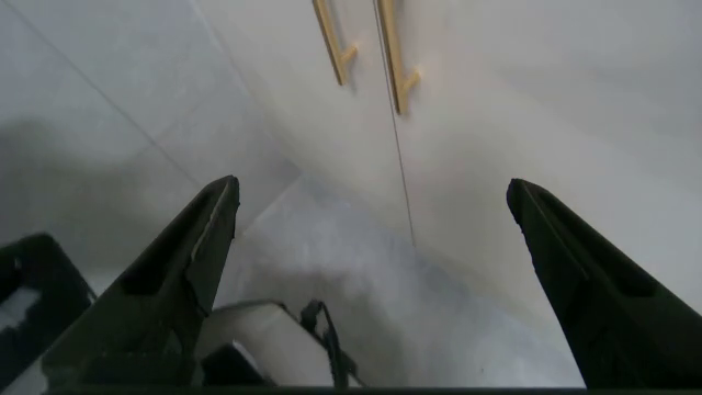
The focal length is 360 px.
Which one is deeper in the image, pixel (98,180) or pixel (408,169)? Pixel (98,180).
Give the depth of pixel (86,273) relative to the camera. 76.5 cm.
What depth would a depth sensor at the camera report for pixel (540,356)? 69.9 cm.
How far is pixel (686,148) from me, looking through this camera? 21.2 cm.
